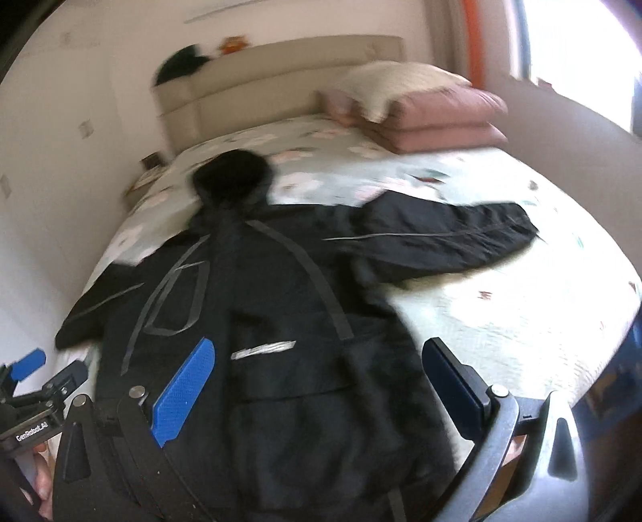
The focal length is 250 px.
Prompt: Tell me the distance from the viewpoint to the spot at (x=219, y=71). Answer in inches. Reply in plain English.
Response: The distance from the camera to the spot at (x=219, y=71) is 48.5 in.

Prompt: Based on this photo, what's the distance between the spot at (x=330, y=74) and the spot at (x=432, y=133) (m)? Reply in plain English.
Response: Going straight from the spot at (x=330, y=74) to the spot at (x=432, y=133) covers 1.131 m.

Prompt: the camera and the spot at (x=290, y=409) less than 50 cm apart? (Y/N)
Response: Y

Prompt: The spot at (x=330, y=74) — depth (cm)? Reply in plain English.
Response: In camera coordinates, the spot at (x=330, y=74) has a depth of 138.4 cm.

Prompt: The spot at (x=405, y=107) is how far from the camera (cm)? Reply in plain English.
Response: The distance between the lens and the spot at (x=405, y=107) is 69.3 cm.

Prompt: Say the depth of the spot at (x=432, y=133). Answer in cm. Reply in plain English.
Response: The z-distance from the camera to the spot at (x=432, y=133) is 76.5 cm.

